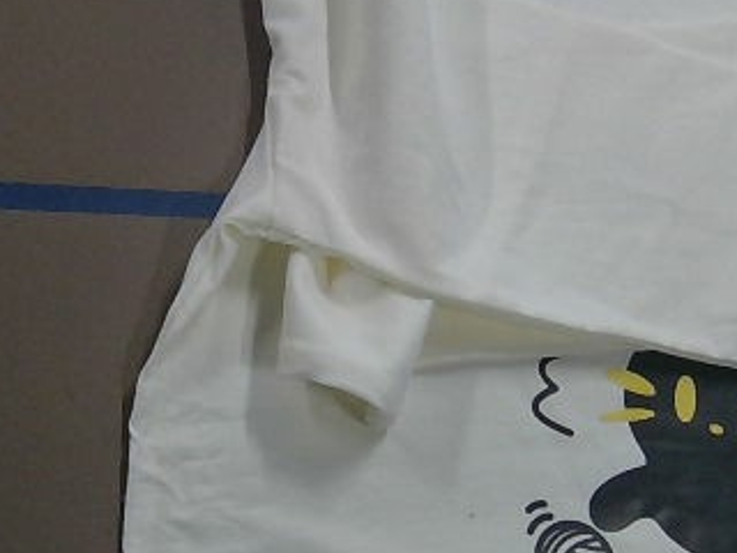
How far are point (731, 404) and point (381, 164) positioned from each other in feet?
0.548

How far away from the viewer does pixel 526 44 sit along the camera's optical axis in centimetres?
45.8

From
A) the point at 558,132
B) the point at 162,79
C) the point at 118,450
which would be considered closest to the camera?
the point at 118,450

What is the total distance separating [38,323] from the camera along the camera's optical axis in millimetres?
364

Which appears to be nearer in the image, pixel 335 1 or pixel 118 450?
pixel 118 450

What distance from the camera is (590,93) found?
457mm

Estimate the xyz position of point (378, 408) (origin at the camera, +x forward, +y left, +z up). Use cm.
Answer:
(35.7, -0.3, -4.4)

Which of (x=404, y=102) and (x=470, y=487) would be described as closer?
(x=470, y=487)

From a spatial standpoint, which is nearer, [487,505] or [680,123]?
[487,505]

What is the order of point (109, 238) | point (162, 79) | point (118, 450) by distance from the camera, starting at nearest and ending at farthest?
point (118, 450) < point (109, 238) < point (162, 79)

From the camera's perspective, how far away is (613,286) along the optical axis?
1.395ft

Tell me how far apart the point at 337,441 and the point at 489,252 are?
0.094 m

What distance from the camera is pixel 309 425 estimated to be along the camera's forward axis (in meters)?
0.377

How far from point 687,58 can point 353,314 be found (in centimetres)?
20.6

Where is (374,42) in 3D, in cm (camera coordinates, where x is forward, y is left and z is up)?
(42.1, -0.2, 8.9)

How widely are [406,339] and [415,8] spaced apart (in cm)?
13.6

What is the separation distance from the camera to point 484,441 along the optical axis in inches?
15.49

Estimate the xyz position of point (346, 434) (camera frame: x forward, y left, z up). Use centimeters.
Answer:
(38.0, 0.8, -5.6)

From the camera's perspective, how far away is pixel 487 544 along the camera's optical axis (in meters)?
0.379

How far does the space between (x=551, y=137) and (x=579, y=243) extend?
0.153 ft

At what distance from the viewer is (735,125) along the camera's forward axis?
471mm

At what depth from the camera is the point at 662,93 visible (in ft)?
1.532

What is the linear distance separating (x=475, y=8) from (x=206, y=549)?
0.249 metres
